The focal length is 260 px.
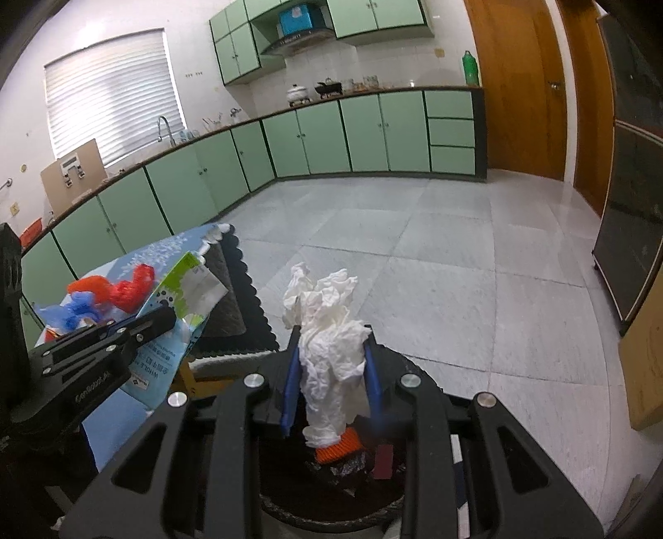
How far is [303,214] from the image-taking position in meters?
1.702

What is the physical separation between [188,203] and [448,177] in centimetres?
209.3

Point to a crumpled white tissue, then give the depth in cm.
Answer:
[326, 331], 10.9 cm

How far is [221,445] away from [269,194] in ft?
7.954

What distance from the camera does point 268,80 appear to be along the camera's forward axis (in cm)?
233.5

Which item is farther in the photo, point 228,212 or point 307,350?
point 228,212

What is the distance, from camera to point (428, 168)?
180.0 cm

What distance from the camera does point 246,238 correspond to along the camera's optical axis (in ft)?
5.265

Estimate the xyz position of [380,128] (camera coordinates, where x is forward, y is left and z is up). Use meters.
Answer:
(1.775, -0.381, 1.142)

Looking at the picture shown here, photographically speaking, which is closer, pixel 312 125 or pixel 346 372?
pixel 346 372

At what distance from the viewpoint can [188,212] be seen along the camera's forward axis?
1.788 meters

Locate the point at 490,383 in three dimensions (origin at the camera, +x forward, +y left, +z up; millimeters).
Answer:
(558, -439, -313)

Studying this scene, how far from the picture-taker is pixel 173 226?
1.692 metres

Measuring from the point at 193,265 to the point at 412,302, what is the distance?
818 millimetres

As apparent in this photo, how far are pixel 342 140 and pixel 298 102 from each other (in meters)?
0.713

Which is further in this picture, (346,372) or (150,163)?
(150,163)

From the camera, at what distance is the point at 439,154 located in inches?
66.22

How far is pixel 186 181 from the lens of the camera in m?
1.703

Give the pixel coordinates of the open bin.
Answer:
(331, 493)
